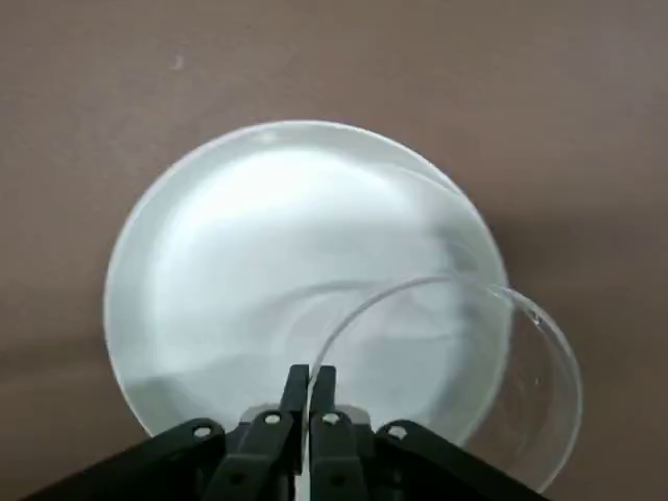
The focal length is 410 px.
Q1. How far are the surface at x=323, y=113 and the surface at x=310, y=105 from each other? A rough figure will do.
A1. 7 mm.

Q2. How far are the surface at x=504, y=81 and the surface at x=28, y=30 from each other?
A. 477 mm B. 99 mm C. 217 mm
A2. C.

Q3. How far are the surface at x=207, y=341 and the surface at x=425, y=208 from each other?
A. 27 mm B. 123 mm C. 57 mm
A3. B.

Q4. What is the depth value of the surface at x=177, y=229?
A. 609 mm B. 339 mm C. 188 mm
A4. C.

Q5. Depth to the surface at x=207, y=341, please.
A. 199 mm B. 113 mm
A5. A.

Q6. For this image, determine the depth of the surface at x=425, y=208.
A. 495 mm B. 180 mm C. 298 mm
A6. B.

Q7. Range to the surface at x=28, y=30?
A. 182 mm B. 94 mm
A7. A.

